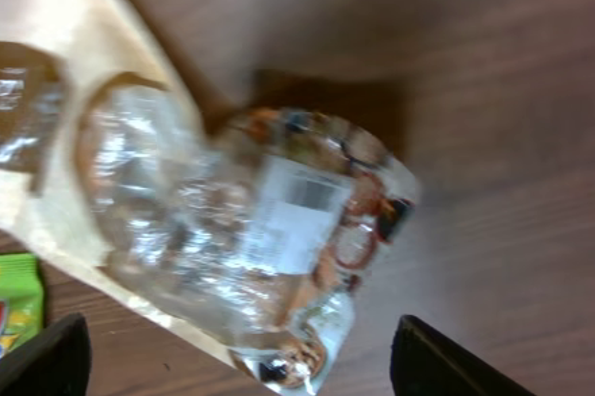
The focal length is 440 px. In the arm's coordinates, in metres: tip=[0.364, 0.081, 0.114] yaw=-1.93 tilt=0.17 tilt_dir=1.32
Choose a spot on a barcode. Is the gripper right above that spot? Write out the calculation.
Barcode: pixel (303, 188)
Going straight down, the gripper lands at: (276, 176)
Gap right in the picture ≈ 0.010 m
Gap up in the picture ≈ -0.004 m
Picture right, in the arm's axes = (cos(yaw), sin(yaw)) = (cos(-1.93), sin(-1.93)) = (-0.352, -0.936)
Picture up, in the arm's axes = (-sin(yaw), cos(yaw)) = (0.936, -0.352)
Move = gap right × picture right + gap up × picture up = 0.010 × (-0.352, -0.936) + (-0.004) × (0.936, -0.352) = (-0.007, -0.008) m
New position = tip + move = (0.364, 0.081) + (-0.007, -0.008) = (0.357, 0.073) m
Distance to move = √((-0.007)² + (-0.008)²) = 0.011 m
Lined up (within 0.02 m)? 0.011 < 0.02, so yes
